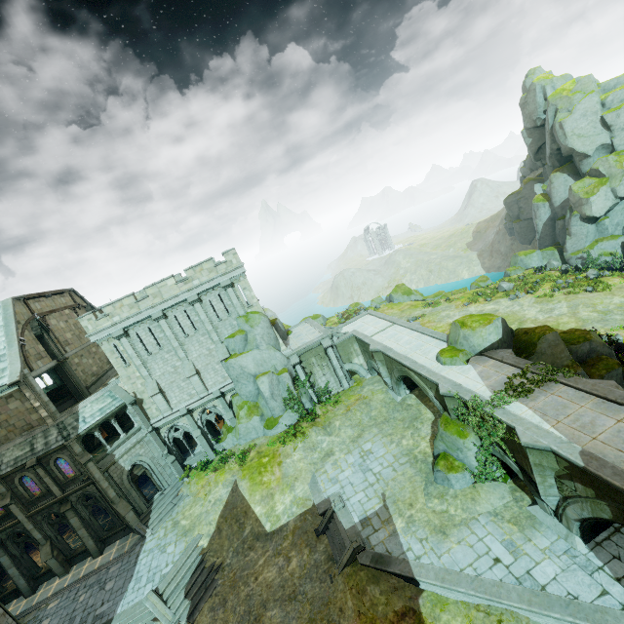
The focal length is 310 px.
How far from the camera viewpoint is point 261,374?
27.1 m

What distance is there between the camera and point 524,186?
5756 centimetres

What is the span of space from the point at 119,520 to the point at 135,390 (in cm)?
994

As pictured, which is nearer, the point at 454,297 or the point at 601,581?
the point at 601,581

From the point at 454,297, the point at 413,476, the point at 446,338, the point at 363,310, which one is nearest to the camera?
the point at 413,476

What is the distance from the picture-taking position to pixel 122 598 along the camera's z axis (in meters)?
19.9

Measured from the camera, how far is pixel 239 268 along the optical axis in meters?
27.8

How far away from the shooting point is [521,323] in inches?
1154

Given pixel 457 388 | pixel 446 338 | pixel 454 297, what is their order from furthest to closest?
pixel 454 297 > pixel 446 338 > pixel 457 388

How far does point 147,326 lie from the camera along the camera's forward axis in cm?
2683

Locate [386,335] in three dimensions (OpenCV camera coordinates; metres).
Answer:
(6.65, 2.13, 27.83)

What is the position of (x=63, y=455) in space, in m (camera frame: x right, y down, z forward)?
(-18.40, 10.67, 23.14)

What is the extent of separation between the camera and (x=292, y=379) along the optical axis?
28672mm

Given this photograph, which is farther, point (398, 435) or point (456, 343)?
point (398, 435)

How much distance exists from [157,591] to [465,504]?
19157mm

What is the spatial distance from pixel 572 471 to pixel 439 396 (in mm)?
8026

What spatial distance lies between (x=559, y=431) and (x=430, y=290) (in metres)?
62.9

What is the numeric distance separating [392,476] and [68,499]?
78.7 feet

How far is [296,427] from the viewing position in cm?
2708

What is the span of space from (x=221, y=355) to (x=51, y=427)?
13.3 metres

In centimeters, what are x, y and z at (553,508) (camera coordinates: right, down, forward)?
(1053, 857, 1361)

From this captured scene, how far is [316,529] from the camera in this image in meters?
19.5

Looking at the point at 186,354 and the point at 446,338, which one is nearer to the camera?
the point at 446,338
